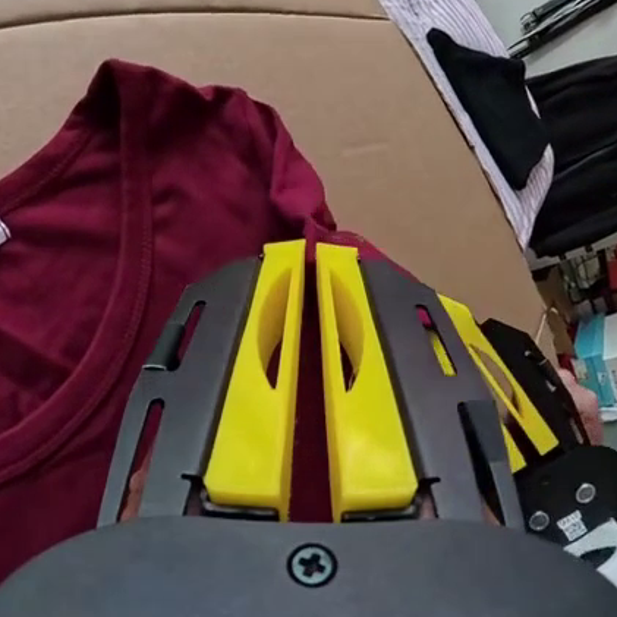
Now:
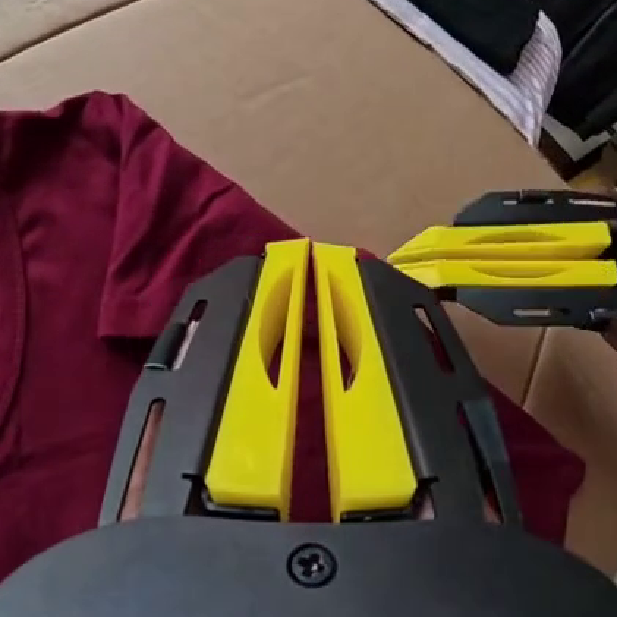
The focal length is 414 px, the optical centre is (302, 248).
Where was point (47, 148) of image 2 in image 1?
[188, 125]
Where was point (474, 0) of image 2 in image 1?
[506, 115]
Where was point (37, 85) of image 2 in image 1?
[179, 56]
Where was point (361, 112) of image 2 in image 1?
[420, 190]
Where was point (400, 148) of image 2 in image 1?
[442, 232]
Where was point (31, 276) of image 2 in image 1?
[158, 251]
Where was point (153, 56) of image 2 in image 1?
[280, 75]
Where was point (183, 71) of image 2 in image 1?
[302, 100]
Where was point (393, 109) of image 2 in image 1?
[441, 195]
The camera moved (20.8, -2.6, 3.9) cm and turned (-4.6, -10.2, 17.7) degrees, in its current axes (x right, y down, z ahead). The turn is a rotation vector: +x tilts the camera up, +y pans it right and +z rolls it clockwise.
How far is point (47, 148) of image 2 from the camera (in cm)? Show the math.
Match in image 1: (188, 125)
Lens distortion: too large to triangulate
Depth ≈ 42.6 cm
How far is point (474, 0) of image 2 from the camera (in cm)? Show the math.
Match in image 1: (506, 115)
Lens distortion: too large to triangulate
Depth ≈ 113.6 cm
